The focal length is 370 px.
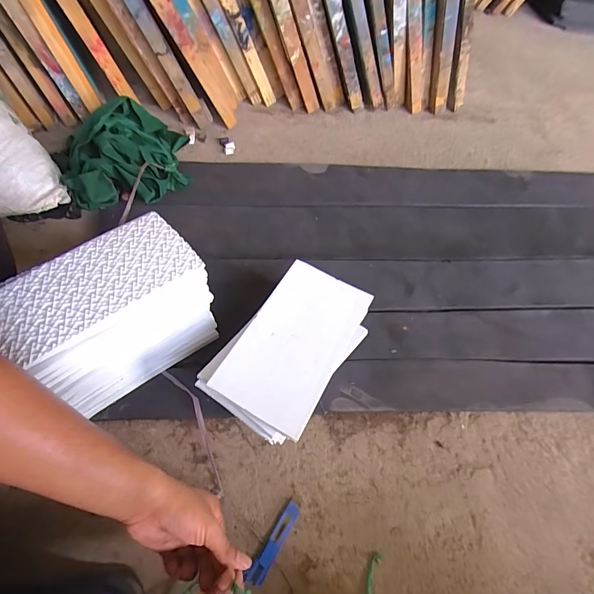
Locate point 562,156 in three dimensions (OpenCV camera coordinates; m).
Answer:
(0.825, -0.443, 1.231)

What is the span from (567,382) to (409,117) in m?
0.890

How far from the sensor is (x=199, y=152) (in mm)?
999

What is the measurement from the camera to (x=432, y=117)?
4.094ft

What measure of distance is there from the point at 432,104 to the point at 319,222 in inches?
25.65

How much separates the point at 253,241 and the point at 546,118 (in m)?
1.161

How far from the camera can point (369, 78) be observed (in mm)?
1107

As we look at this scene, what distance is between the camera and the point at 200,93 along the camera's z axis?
0.929 m

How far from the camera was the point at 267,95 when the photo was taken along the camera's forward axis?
113.3 cm

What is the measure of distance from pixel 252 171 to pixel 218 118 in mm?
207

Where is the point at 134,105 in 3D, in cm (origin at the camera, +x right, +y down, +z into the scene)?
(-39.1, -45.9, 84.2)

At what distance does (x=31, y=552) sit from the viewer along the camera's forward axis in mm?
504

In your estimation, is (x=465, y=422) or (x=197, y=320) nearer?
(x=197, y=320)

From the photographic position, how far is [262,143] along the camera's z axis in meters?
1.064

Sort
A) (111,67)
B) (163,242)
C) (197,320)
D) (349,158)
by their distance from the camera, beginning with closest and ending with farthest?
(163,242) → (197,320) → (111,67) → (349,158)

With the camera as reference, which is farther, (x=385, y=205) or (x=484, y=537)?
(x=385, y=205)

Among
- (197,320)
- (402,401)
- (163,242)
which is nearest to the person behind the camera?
(163,242)

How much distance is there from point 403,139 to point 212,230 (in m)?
0.692

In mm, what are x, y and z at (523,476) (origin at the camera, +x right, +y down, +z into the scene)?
(398, 317, 690)

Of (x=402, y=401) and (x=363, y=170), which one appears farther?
(x=363, y=170)

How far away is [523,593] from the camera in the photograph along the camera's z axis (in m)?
0.598

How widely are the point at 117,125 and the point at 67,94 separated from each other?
17.4 centimetres

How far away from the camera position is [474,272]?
906 mm
